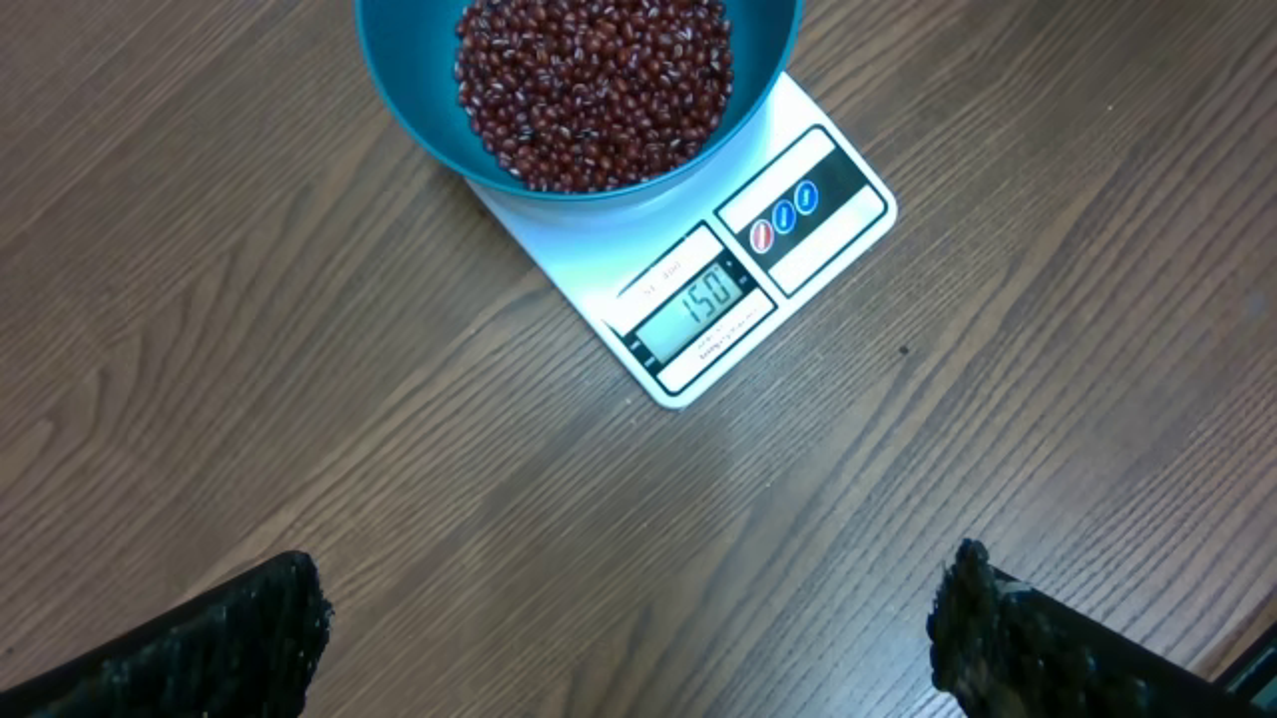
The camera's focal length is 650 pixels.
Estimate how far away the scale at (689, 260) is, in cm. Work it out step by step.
Real span ≈ 15.2 cm
Opposite edges: (572, 303), (810, 99)
Span in pixels = √((810 - 572)² + (303 - 99)²) = 313 px
Distance = focal length · real span / span in pixels = 650 · 15.2 / 313 = 31.6 cm
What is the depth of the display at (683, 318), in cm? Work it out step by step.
Real span ≈ 5.3 cm
Opposite edges: (647, 349), (731, 277)
Span in pixels = √((731 - 647)² + (349 - 277)²) = 111 px
Distance = focal length · real span / span in pixels = 650 · 5.3 / 111 = 31.0 cm
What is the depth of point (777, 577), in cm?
31.7
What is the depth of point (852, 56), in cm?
33.7
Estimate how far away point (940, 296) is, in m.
0.324
